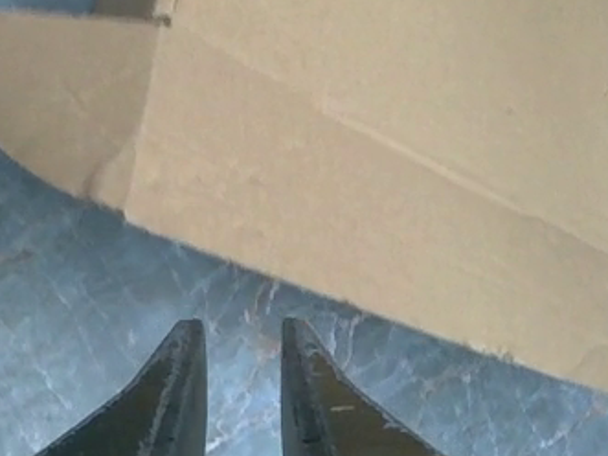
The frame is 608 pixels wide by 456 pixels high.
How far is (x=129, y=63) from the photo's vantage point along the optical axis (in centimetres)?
20.2

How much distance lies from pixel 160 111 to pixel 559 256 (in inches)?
6.81

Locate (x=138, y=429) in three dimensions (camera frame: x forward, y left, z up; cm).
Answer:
(9.2, 2.0, -2.4)

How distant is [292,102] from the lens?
0.774ft

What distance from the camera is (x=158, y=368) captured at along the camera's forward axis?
0.116 meters

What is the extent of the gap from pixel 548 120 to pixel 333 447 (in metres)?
0.253

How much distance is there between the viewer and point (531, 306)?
287 millimetres

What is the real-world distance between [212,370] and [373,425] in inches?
7.40

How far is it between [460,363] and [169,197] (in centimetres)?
20.0

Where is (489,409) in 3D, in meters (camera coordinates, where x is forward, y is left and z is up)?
(0.361, -0.082, -0.081)

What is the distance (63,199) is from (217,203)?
0.071 m

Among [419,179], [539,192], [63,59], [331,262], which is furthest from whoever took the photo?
[539,192]

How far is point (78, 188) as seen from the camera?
0.186 m

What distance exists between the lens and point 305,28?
0.244 m

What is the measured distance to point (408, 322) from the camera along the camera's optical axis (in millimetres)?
247

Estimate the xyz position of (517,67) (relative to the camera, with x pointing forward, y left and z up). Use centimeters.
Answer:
(30.7, -8.0, 6.1)

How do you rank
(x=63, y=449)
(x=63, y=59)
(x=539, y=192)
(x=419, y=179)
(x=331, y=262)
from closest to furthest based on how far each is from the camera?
(x=63, y=449) → (x=63, y=59) → (x=331, y=262) → (x=419, y=179) → (x=539, y=192)

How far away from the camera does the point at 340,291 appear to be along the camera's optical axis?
0.755ft

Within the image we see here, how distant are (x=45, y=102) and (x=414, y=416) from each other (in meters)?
0.209

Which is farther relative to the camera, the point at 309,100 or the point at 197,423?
the point at 309,100

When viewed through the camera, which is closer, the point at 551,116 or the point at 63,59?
the point at 63,59

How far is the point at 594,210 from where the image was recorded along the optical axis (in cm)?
32.4

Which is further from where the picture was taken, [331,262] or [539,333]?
[539,333]
